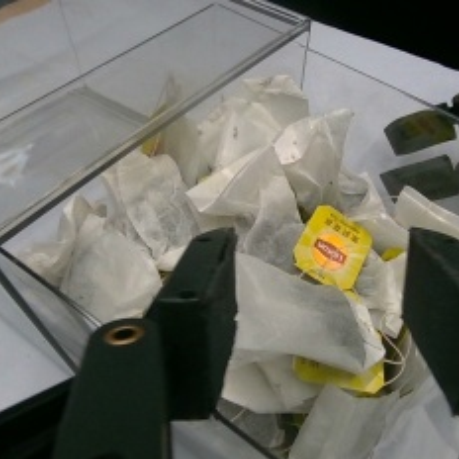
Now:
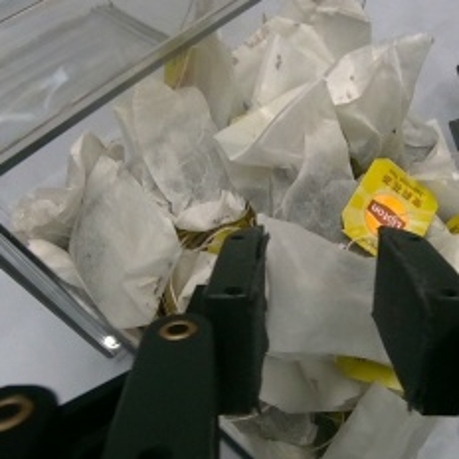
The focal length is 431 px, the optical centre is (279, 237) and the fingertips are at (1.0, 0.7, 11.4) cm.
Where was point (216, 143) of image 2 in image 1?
[187, 198]
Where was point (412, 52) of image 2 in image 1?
[338, 122]
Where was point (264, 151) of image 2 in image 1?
[227, 203]
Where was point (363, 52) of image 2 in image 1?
[302, 123]
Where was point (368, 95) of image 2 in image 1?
[308, 156]
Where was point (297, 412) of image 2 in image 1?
[265, 412]
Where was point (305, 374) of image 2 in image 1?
[269, 380]
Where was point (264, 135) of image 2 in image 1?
[226, 190]
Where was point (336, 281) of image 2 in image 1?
[289, 299]
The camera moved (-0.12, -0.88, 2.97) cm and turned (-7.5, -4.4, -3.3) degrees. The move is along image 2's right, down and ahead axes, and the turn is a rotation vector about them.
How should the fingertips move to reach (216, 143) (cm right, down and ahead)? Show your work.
Same point in image 1: (187, 198)
Lens distortion: small
Corrected for the turn = (187, 198) rotated by (7.5, 4.4, 3.3) degrees = (224, 137)
Disparity in x = 224 - 216 = 8 px, too small to triangulate
Estimated depth ≈ 13.7 cm
Right of the camera = (x - centre x) · depth / focal length = (216 - 279) · 13.7 / 431 = -2.0 cm
Down from the camera = (y - centre y) · depth / focal length = (143 - 237) · 13.7 / 431 = -3.0 cm
Offset = (right, down, depth) - fingertips = (-2.0, -3.0, 13.7) - (1.0, 0.7, 11.4) = (-3.0, -3.7, 2.3) cm
Between the fingers? no
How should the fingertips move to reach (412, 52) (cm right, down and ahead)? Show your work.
Same point in image 1: (338, 122)
Lens distortion: small
Corrected for the turn = (338, 122) rotated by (7.5, 4.4, 3.3) degrees = (384, 62)
Disparity in x = 384 - 412 = -28 px
Pixels from centre = 384 - 279 = 105 px
Depth = (focal length · move right - pixels from centre · move ahead) / disparity = (431 · (-0.12) - 105 · 2.97) / (-28) = (-51.72 - 311.85) / (-28) = -363.57 / (-28) = 13.0 cm
Right of the camera = (x - centre x) · depth / focal length = (412 - 279) · 13.0 / 431 = 4.0 cm
Down from the camera = (y - centre y) · depth / focal length = (52 - 237) · 13.0 / 431 = -5.6 cm
Offset = (right, down, depth) - fingertips = (4.0, -5.6, 13.0) - (1.0, 0.7, 11.4) = (3.0, -6.3, 1.6) cm
Between the fingers? no
